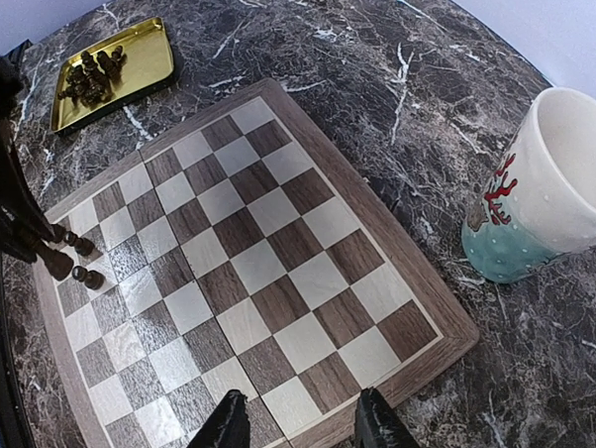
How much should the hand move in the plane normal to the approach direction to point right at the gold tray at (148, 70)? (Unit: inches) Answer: The in-plane displacement from the gripper axis to the gold tray at (148, 70) amounts to 7.7 inches left and 4.5 inches up.
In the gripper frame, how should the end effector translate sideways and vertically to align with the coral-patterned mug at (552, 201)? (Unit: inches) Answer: Move the gripper 5.0 inches right and 1.7 inches up.
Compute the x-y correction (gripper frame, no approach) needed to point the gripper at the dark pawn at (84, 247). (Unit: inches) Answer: To center the dark pawn at (84, 247) on the tool axis, the gripper moves 7.0 inches left and 1.1 inches down.
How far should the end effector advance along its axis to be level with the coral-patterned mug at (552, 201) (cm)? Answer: Estimated 7.0 centimetres.
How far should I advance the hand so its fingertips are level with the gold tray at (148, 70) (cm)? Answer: 35.9 centimetres from the fingertips.
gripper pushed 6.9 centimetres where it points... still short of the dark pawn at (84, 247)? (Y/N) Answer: Y.
